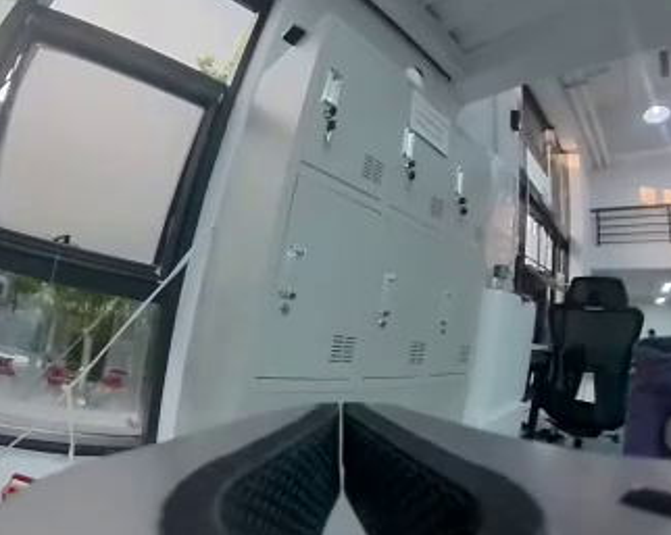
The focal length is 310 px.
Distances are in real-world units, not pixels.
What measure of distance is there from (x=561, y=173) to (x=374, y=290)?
5.837 meters

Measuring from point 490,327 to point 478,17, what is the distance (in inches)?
69.28

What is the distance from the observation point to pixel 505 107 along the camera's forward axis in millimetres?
2428

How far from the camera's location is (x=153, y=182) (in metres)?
1.110

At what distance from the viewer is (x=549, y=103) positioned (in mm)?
4096

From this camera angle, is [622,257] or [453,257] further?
[622,257]

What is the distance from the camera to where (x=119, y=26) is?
0.925 m

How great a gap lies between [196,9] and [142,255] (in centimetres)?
114.7

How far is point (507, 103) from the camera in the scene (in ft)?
8.118

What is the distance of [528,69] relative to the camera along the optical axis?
1463 mm

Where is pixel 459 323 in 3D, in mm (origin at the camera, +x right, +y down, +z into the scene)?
(427, 198, 1042)

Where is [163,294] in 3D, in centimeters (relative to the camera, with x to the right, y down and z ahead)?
(-62.5, 10.5, 106.5)

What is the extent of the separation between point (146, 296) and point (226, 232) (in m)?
0.488

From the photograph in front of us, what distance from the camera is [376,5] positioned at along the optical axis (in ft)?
4.404

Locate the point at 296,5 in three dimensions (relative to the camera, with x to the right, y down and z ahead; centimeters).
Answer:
(-16.9, -113.2, 109.6)

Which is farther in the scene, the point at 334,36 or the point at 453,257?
the point at 453,257

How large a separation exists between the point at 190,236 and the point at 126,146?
0.449 m

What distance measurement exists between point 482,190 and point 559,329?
1.080m

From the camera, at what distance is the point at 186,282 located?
3.501ft

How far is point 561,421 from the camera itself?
1458 mm

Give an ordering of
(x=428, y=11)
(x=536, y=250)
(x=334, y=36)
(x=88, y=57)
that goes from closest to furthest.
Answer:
(x=334, y=36)
(x=88, y=57)
(x=428, y=11)
(x=536, y=250)

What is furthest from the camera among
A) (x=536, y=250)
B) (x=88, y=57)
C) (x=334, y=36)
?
(x=536, y=250)

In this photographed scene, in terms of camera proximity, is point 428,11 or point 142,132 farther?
point 428,11
